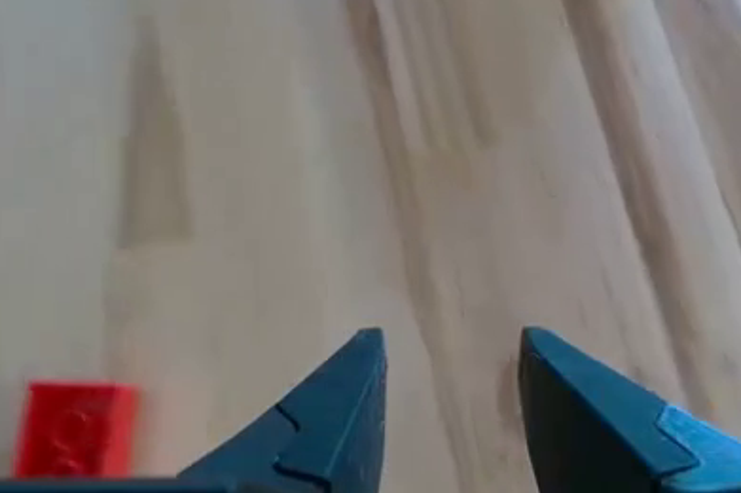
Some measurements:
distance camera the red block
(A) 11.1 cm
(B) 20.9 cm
B

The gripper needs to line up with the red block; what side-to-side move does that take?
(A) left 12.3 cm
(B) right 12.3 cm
A

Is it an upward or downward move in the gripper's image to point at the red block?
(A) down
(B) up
A

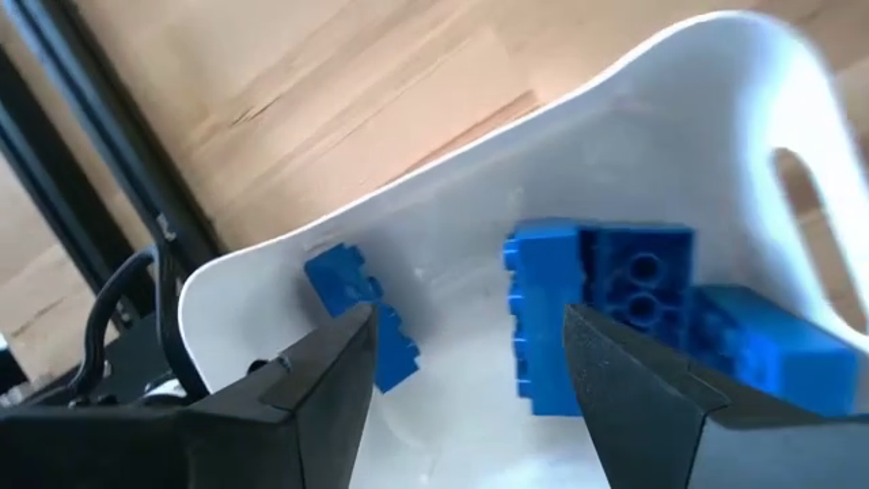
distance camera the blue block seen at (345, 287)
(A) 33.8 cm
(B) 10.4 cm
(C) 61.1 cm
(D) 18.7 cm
D

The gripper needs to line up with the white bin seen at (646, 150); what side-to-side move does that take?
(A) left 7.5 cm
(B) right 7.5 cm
B

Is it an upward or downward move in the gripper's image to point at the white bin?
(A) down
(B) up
B

